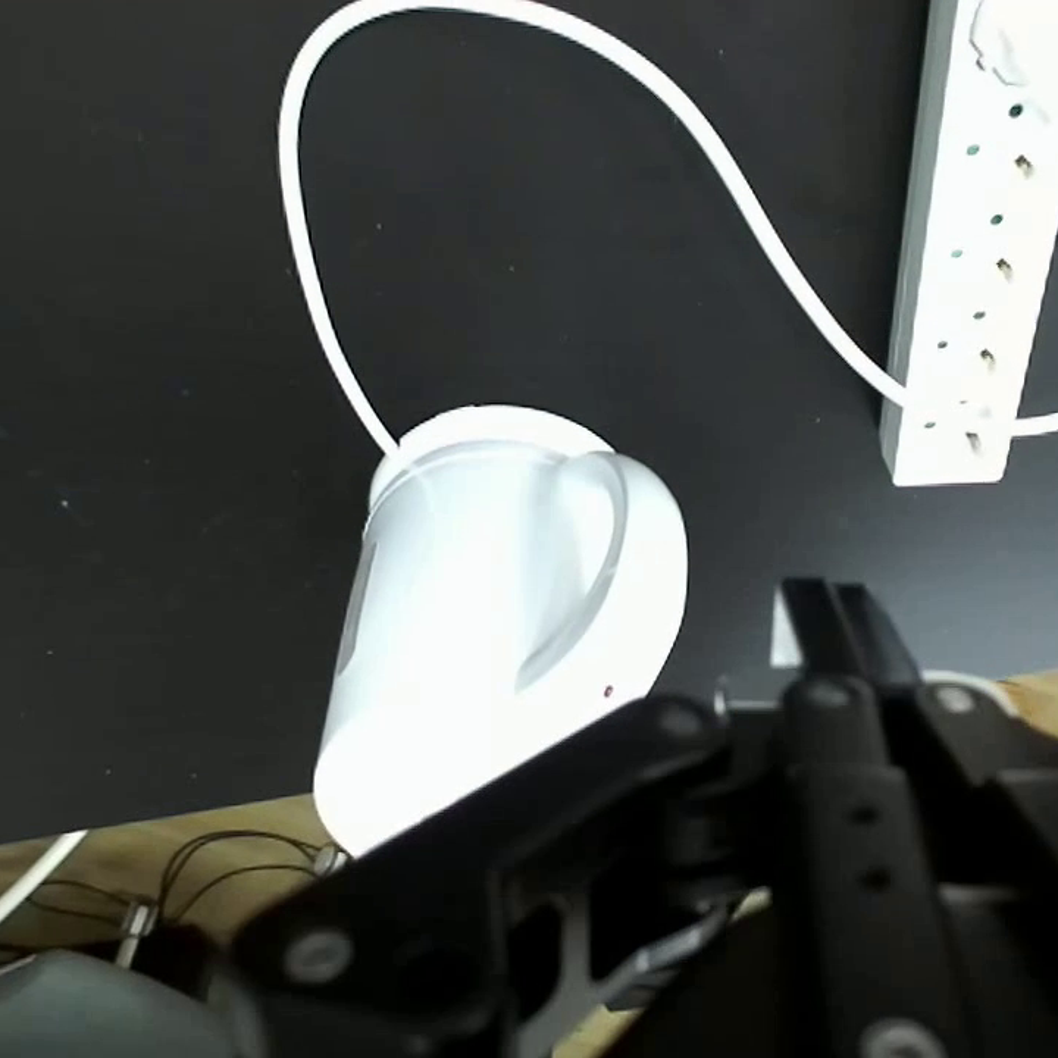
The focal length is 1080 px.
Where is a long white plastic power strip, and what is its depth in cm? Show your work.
Pixel: (994, 152)
Edge pixels: (903, 238), (1051, 256)
Apparent size = √((1051 − 903)² + (256 − 238)²) = 149 px
True size ≈ 5.7 cm
Depth = focal length × true size / apparent size = 1080 × 5.7 / 149 = 41.3 cm
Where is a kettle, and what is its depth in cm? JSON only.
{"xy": [517, 589], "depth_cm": 41.1}
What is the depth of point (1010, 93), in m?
0.370
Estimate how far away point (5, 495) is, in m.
0.532
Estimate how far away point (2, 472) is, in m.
0.523
